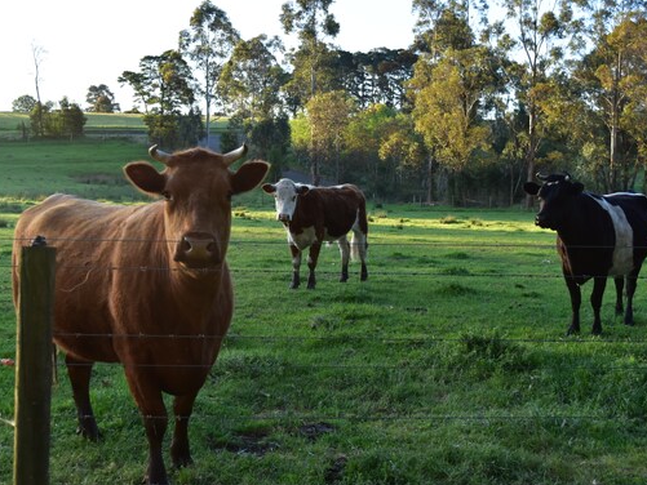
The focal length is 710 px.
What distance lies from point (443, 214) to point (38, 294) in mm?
35256

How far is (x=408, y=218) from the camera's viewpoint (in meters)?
32.1

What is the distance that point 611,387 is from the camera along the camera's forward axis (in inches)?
262

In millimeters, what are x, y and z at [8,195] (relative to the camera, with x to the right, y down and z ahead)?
(-15692, -2350, 35670)

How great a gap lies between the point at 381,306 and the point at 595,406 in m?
4.92

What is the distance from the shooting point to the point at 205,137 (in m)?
65.6

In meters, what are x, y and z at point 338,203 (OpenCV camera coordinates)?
(0.32, -0.82, 14.65)

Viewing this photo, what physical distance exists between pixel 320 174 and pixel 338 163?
2568 millimetres

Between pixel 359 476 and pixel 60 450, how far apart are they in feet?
7.63

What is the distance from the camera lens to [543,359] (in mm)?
7452

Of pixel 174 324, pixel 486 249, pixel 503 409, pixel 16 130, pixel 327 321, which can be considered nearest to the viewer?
pixel 174 324

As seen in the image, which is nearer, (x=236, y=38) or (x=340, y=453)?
(x=340, y=453)

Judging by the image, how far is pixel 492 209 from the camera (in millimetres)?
45854

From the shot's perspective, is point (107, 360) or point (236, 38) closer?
point (107, 360)

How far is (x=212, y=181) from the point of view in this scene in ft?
15.0

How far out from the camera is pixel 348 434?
5.77 m

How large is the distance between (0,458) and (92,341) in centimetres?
105

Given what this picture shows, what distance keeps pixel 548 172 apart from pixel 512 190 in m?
4.25

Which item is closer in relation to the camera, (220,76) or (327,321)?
(327,321)

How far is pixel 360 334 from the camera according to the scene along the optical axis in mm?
8949

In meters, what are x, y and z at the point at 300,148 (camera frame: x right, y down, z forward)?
(-1.87, -7.58, 57.25)

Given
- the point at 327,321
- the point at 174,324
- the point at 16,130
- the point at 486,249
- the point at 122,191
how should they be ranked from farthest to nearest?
the point at 16,130 → the point at 122,191 → the point at 486,249 → the point at 327,321 → the point at 174,324

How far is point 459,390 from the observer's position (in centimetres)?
689
